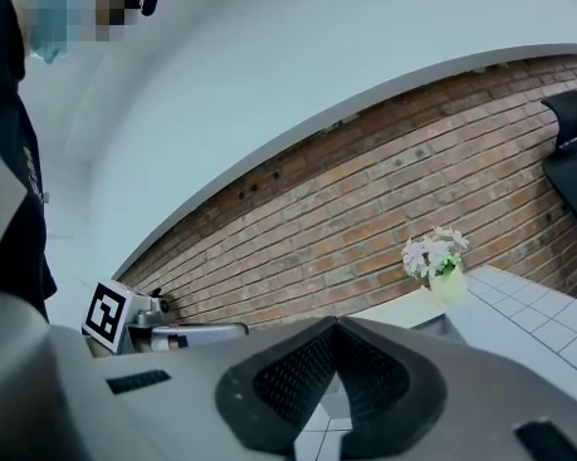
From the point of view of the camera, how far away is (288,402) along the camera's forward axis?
0.215 feet

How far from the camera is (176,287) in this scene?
1.155 meters

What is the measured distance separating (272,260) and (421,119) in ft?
2.659

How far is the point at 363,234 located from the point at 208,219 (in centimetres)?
77.4

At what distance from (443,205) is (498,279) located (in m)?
0.298

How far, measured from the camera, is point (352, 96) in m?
0.504

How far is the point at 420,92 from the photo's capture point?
510 mm

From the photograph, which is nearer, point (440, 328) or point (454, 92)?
point (440, 328)

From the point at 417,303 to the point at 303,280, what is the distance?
0.459 metres

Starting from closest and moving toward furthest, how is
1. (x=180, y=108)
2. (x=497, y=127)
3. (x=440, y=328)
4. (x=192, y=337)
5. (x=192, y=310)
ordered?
(x=192, y=337) → (x=440, y=328) → (x=497, y=127) → (x=180, y=108) → (x=192, y=310)

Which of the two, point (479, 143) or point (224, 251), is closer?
point (479, 143)

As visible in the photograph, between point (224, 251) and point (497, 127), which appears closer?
point (497, 127)

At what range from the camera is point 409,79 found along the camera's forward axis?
17.54 inches

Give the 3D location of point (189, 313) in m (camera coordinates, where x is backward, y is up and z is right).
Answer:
(-1.108, -0.501, -0.626)

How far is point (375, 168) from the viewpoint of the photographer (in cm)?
60.6

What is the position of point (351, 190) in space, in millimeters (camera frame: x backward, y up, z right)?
(-649, 147, 223)

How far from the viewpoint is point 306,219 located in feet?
2.404

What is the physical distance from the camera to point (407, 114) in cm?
54.1

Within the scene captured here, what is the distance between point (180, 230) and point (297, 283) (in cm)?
79.4

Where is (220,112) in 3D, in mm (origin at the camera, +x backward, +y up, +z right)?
(-728, 485, -302)

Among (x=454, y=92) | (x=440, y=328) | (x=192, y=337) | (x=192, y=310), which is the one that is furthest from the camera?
(x=192, y=310)

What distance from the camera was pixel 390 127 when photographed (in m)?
0.575

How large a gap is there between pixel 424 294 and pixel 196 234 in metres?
1.067
